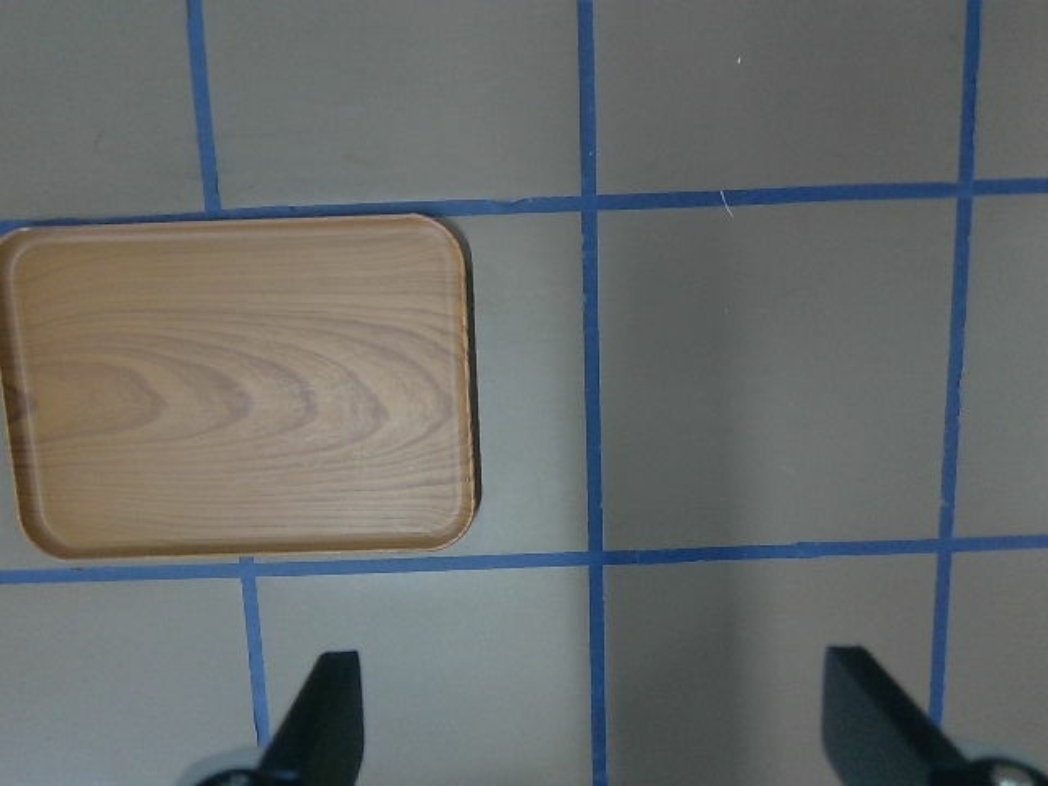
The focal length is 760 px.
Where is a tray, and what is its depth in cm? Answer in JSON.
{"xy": [236, 385], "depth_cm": 50.5}
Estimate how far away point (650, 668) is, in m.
0.54
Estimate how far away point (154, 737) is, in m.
0.55
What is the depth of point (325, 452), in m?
0.51
